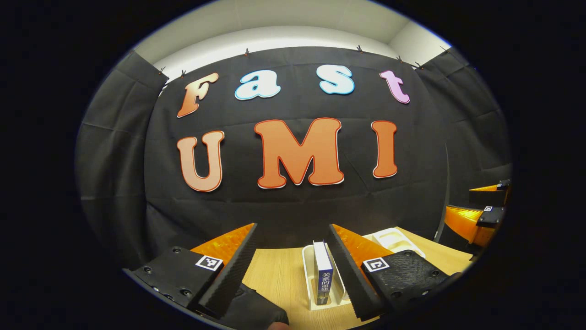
- the spot at x=212, y=258 depth (from camera): 6.4 centimeters.
- depth of the spot at x=188, y=119: 58.7 centimeters.
- d(the spot at x=212, y=258, the spot at x=188, y=119): 79.7 centimeters.
- the spot at x=252, y=145 z distance from camera: 58.5 centimeters.
- the spot at x=330, y=103 observed depth: 54.5 centimeters.
